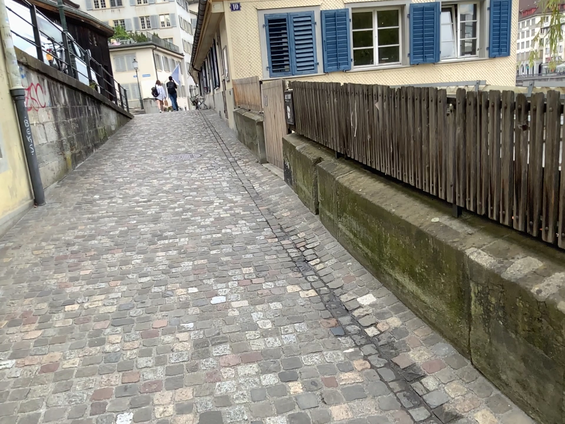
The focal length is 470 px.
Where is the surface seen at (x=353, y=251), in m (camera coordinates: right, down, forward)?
(0.57, 0.30, 3.56)

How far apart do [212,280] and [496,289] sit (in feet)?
6.66

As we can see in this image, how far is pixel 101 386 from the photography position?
229 centimetres

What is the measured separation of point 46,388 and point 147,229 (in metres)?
2.43

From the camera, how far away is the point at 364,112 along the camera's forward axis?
11.1 feet

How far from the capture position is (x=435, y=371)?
2248 mm

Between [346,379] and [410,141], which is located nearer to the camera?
[346,379]

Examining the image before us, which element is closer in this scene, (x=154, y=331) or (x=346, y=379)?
(x=346, y=379)

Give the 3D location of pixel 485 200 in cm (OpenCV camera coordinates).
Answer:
(96, -5, 215)

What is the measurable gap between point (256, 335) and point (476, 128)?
1.59 metres

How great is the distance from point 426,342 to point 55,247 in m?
3.33

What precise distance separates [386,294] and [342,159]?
152cm

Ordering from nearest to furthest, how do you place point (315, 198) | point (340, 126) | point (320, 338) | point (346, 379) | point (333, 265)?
1. point (346, 379)
2. point (320, 338)
3. point (333, 265)
4. point (340, 126)
5. point (315, 198)

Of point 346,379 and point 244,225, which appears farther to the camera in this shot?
point 244,225

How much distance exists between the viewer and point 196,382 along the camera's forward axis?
2293mm

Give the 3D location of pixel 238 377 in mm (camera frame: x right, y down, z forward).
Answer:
(-194, 816, 2312)

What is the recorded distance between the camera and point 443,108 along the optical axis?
2.38 meters

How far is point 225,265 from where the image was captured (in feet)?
12.0

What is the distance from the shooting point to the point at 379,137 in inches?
126

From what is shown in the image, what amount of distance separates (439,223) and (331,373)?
957 millimetres

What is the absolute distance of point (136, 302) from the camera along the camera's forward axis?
314cm

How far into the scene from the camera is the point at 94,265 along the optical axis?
3811 millimetres

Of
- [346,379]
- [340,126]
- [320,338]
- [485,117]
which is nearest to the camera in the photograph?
[485,117]
